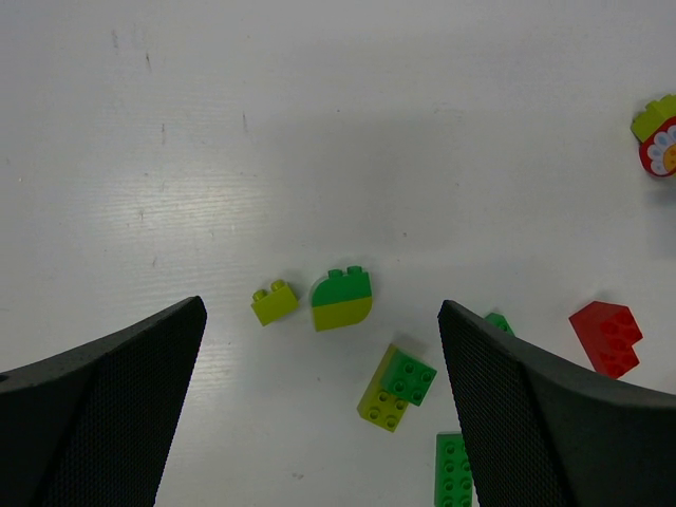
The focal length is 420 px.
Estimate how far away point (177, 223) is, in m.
0.329
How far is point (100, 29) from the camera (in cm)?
31.8
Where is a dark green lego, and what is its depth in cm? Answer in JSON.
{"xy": [407, 379], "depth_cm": 31.9}
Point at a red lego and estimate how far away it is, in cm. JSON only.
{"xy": [606, 330], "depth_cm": 34.3}
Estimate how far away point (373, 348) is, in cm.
35.3
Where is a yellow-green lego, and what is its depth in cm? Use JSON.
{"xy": [278, 303], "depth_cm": 31.1}
